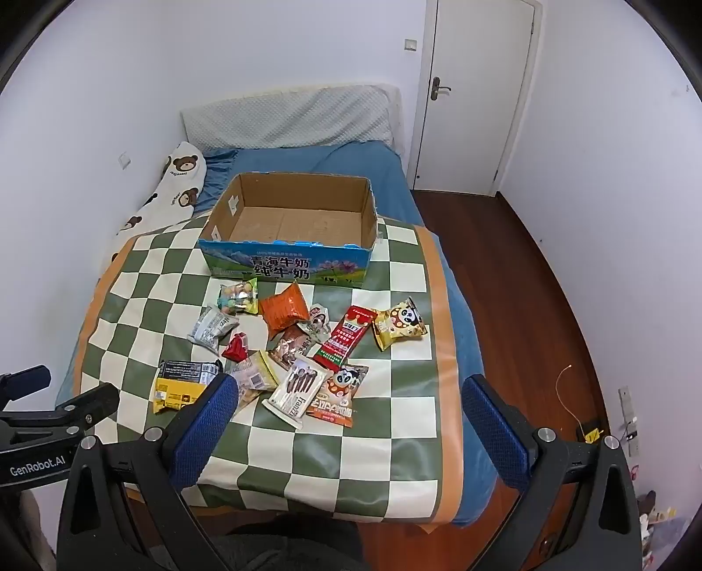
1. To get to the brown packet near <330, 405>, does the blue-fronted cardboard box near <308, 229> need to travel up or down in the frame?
down
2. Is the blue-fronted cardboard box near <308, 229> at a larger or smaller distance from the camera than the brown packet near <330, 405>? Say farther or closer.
farther
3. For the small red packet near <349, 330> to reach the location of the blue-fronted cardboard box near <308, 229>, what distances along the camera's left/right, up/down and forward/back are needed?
left by 112 millimetres, up by 259 millimetres and forward by 142 millimetres
